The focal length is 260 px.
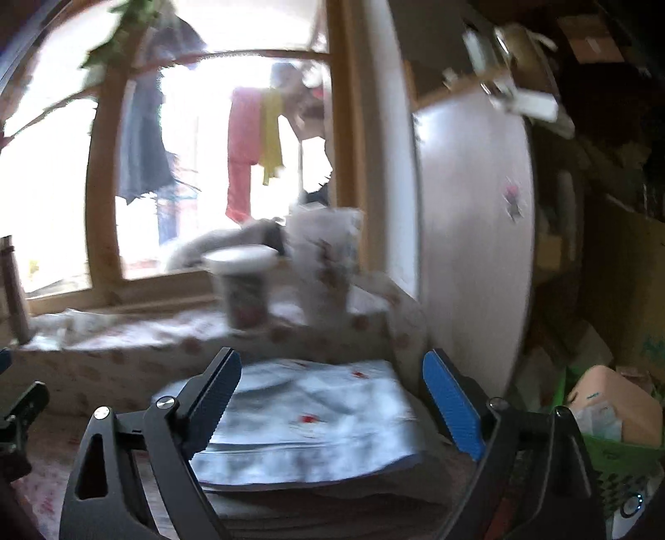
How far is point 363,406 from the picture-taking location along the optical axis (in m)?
0.223

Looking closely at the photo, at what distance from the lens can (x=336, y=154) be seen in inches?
18.74

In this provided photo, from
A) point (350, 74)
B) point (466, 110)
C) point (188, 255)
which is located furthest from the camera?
point (188, 255)

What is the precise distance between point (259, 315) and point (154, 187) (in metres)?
0.624

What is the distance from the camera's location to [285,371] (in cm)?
28.3

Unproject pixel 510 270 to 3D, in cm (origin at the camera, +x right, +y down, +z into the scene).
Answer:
(19.2, -1.1, 23.1)

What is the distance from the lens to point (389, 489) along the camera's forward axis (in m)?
0.177

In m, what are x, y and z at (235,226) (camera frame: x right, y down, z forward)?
(-0.245, -0.136, 0.600)

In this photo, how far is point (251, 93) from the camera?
717 millimetres

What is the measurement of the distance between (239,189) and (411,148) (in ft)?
2.088

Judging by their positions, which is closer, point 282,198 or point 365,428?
point 365,428

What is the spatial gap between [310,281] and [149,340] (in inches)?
10.49

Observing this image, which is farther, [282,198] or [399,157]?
[282,198]

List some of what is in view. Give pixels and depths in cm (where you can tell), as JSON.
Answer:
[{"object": "green basket", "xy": [615, 457]}, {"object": "pants", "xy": [316, 428], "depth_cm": 21.5}, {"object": "curved pale panel", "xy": [474, 233], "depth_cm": 27.6}]

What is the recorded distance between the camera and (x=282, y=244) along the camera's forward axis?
1.957 ft

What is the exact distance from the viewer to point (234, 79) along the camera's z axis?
67.5 cm

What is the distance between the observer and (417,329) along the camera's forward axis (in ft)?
1.219

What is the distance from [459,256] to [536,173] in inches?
6.02
